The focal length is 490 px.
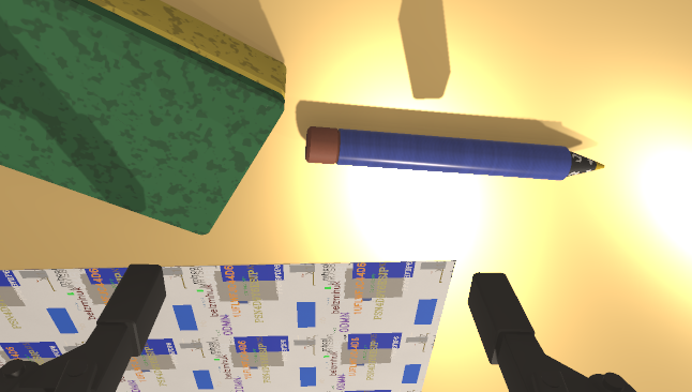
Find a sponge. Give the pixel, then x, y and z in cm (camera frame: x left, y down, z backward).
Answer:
(75, 74), at (7.3, -3.3, -12.9)

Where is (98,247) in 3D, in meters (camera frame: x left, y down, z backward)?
(0.108, 0.023, -0.211)

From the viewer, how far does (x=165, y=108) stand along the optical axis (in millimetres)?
138

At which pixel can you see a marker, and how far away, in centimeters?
(444, 154), 17.5 centimeters

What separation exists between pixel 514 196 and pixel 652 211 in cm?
6.4

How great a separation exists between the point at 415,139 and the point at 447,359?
0.164 meters

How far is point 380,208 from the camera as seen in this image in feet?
0.677

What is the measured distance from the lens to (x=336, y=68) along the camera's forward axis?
0.163 metres

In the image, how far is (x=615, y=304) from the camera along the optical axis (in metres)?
0.263

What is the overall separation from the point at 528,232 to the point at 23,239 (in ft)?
0.717

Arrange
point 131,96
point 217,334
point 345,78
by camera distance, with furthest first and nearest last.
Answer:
1. point 217,334
2. point 345,78
3. point 131,96

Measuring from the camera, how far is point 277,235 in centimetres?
21.3

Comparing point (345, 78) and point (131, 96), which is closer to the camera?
point (131, 96)

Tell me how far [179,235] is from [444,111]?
0.396ft

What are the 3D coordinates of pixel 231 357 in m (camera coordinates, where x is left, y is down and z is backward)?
(0.063, 0.089, -0.274)

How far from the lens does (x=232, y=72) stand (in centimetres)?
13.6

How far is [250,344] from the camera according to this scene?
10.49 inches

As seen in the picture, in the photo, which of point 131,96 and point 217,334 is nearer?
point 131,96

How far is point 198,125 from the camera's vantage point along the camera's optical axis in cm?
14.2
